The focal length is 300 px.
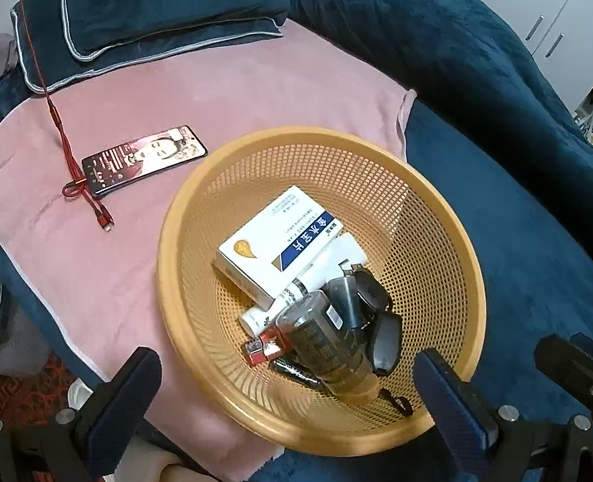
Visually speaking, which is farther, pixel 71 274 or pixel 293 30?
pixel 293 30

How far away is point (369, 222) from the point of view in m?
0.340

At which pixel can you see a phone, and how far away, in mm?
(143, 160), 327 mm

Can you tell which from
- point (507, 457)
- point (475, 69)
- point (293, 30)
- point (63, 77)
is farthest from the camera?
point (293, 30)

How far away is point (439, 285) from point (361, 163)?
14.8cm

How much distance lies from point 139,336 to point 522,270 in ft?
1.906

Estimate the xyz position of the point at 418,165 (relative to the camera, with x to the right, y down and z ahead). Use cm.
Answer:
(21.6, -13.7, 50.0)

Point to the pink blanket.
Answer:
(213,99)

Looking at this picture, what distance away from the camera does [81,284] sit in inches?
9.53

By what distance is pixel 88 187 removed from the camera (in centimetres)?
28.5

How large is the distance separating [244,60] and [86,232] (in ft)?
1.579

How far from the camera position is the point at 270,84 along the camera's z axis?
51.5 centimetres

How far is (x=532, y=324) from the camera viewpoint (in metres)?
0.370

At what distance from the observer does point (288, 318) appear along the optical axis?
0.224m

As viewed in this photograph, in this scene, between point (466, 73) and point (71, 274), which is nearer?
point (71, 274)

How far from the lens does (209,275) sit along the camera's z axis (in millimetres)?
266

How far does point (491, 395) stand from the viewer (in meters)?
0.286

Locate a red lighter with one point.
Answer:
(262, 347)

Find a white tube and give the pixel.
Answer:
[320,266]

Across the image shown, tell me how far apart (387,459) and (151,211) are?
1.163 feet

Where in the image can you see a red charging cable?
(76, 172)

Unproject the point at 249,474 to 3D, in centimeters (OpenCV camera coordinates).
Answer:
(-4.2, 20.7, 21.0)

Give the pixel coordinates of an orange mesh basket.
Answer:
(203,211)
